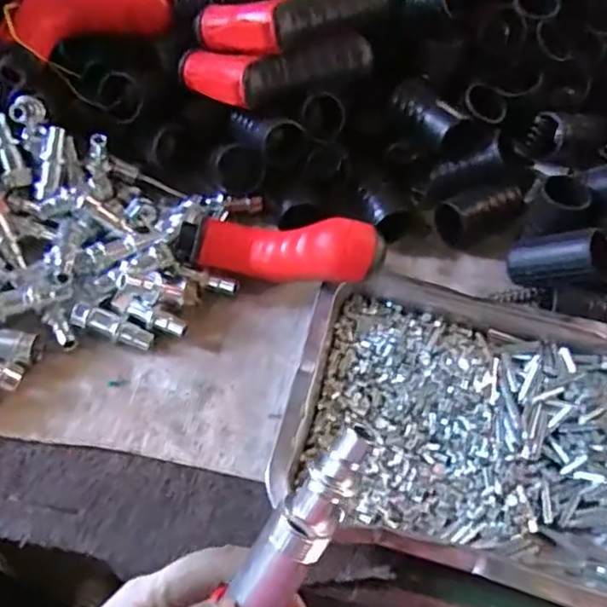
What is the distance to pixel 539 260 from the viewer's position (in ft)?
1.461

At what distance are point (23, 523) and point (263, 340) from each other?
179 millimetres

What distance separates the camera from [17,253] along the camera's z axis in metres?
0.447

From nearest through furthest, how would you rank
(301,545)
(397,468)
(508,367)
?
(301,545) → (397,468) → (508,367)

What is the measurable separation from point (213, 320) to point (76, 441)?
118 mm

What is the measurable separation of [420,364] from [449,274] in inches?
3.96

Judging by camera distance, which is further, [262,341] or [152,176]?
[152,176]

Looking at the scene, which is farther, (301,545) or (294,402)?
(294,402)

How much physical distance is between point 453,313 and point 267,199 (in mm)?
164

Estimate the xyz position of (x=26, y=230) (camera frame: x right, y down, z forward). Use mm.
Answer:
(-195, -51, 455)

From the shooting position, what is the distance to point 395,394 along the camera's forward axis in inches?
15.73

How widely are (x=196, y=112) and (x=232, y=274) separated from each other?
0.482 ft

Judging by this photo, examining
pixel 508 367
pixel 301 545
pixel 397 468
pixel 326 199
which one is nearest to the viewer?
pixel 301 545

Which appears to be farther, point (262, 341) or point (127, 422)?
point (262, 341)

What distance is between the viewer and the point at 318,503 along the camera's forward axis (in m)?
0.243

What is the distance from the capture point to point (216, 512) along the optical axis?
1.191 ft

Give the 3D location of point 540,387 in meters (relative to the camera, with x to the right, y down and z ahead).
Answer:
(0.148, 0.052, 0.403)

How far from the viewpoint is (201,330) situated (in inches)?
17.16

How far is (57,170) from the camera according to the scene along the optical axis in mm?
466

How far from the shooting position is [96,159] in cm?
47.8

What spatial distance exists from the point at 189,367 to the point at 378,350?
0.121 meters

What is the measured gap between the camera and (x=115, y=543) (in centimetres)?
35.4

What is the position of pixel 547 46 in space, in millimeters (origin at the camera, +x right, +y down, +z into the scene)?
(189, -199, 501)
